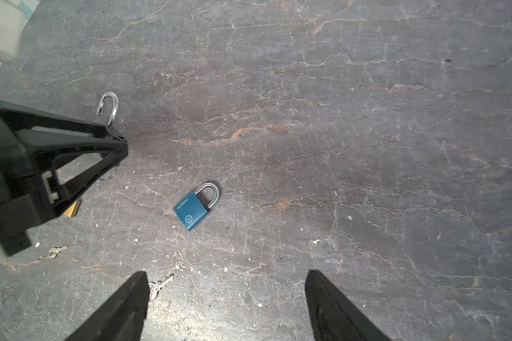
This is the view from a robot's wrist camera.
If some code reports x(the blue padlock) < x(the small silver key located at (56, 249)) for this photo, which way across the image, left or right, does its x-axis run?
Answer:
left
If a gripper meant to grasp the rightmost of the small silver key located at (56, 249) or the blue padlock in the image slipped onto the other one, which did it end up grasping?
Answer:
the small silver key
